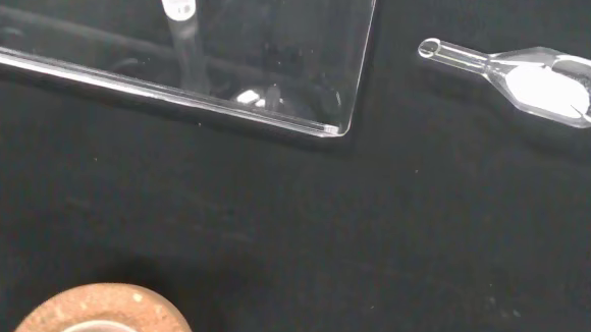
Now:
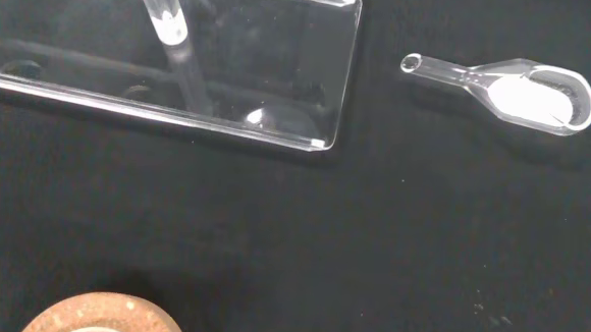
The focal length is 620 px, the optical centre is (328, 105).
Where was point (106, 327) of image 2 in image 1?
[111, 320]
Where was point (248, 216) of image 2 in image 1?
[257, 203]
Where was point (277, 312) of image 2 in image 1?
[287, 303]
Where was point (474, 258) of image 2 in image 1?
[488, 250]
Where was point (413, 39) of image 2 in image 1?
[428, 22]
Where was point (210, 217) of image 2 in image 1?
[218, 204]
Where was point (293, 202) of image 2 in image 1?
[305, 190]
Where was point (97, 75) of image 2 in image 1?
[97, 50]
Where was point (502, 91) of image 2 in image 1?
[522, 79]
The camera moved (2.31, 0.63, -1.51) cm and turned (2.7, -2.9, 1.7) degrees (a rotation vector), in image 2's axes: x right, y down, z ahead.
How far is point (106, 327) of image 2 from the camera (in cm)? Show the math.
In image 1: (111, 320)
Lens distortion: small
Corrected for the turn = (111, 320) rotated by (-2.7, 2.9, -1.7) degrees = (149, 355)
Disparity in x = 149 - 106 = 43 px
Pixels from centre = 149 - 328 = -179 px
Depth = (focal length * move right - pixels from centre * move ahead) / disparity = (620 * 2.31 - (-179) * (-1.51)) / 43 = (1432.2 - 270.29) / 43 = 1161.91 / 43 = 27.0 cm
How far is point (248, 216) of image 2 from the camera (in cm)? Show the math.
In image 1: (257, 203)
Lens distortion: small
Corrected for the turn = (257, 203) rotated by (-2.7, 2.9, -1.7) degrees = (292, 234)
Disparity in x = 292 - 248 = 44 px
Pixels from centre = 292 - 328 = -36 px
Depth = (focal length * move right - pixels from centre * move ahead) / disparity = (620 * 2.31 - (-36) * (-1.51)) / 44 = (1432.2 - 54.36) / 44 = 1377.84 / 44 = 31.3 cm
